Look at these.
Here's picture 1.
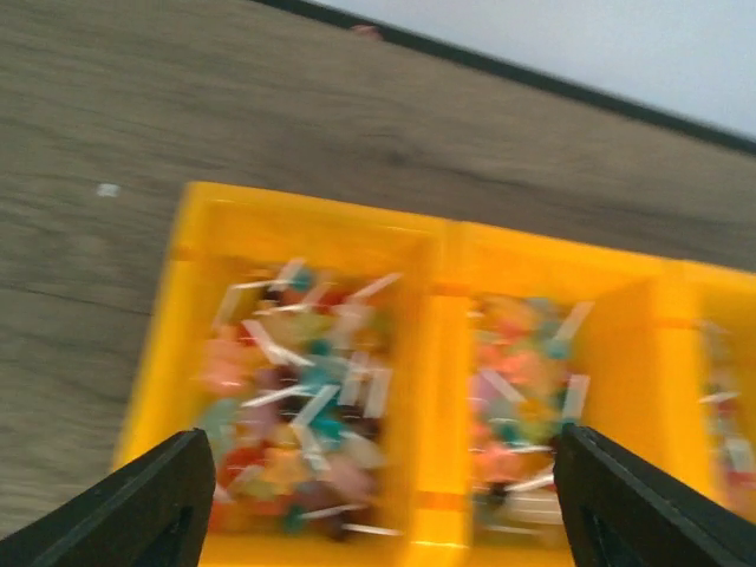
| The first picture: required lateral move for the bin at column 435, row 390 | Right. |
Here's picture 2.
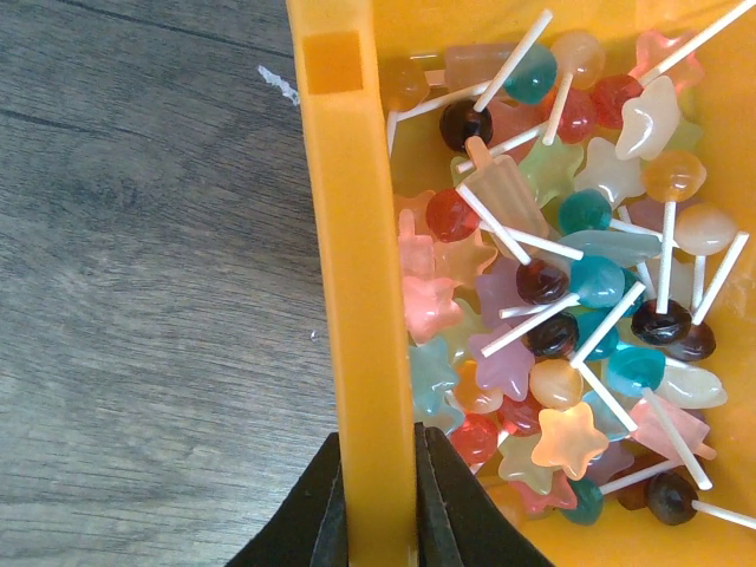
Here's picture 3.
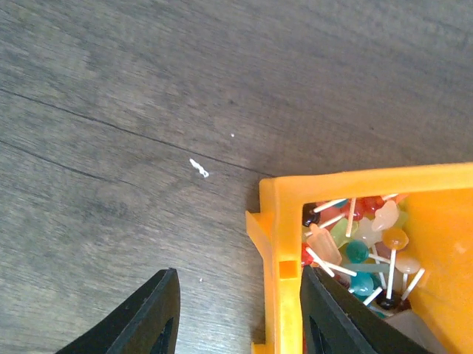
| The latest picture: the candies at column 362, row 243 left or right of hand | Right. |
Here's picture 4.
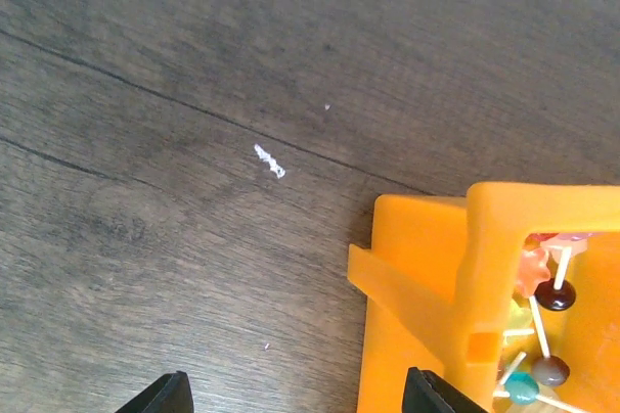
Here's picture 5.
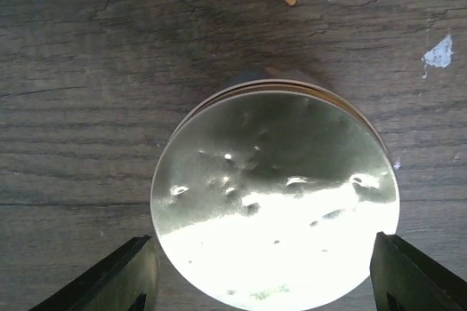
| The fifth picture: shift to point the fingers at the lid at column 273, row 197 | Right by 0.1 inches, up by 0.2 inches. |
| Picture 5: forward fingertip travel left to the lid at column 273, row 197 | 0.8 inches. |
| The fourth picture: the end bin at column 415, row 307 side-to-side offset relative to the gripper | Right by 1.3 inches. |
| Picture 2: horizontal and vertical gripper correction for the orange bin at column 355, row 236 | Left by 0.2 inches, up by 2.0 inches. |
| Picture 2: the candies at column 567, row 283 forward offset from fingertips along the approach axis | 1.6 inches. |
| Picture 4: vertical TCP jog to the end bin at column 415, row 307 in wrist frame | Up by 0.4 inches. |
